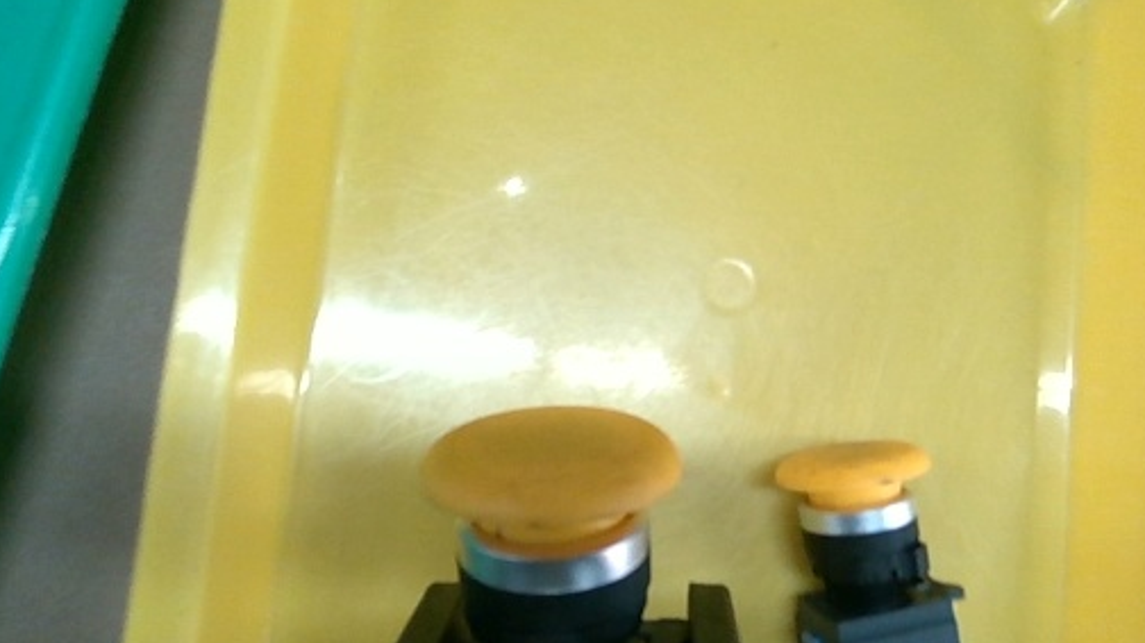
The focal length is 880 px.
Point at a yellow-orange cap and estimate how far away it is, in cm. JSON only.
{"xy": [853, 476], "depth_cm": 21.4}
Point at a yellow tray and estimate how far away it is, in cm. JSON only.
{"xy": [762, 112], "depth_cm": 25.3}
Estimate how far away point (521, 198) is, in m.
0.237
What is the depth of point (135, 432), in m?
0.212
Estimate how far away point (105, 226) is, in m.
0.216
